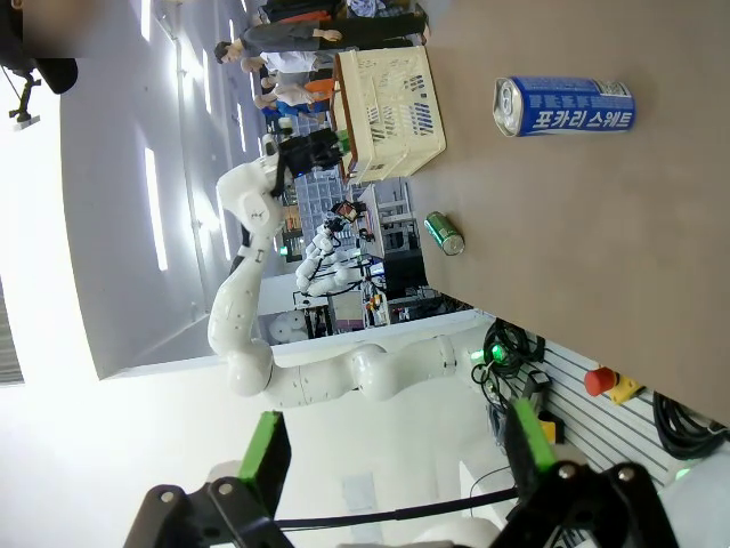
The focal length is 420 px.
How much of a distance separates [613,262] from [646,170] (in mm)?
131

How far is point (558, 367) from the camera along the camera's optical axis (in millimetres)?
746

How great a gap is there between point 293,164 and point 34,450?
1704mm

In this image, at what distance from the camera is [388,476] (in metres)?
1.244

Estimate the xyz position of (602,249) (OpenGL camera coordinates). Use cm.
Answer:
(30.4, 4.6, -44.8)

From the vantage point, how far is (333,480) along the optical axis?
1241 millimetres

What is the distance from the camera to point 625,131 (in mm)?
339

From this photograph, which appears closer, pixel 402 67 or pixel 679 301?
pixel 679 301

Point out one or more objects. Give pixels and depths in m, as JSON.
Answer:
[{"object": "cans", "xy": [565, 105], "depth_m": 0.286}]

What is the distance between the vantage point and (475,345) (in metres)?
1.044

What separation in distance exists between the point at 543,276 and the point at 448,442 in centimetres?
80.0

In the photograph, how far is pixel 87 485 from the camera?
1344 mm

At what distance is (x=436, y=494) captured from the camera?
4.096 feet

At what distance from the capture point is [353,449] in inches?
48.88

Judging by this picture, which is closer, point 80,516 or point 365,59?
point 365,59

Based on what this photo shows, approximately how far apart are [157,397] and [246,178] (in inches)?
35.21

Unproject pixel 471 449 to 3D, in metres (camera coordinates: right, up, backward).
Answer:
(0.379, -0.528, -1.250)

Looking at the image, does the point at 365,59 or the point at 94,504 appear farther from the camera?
the point at 94,504
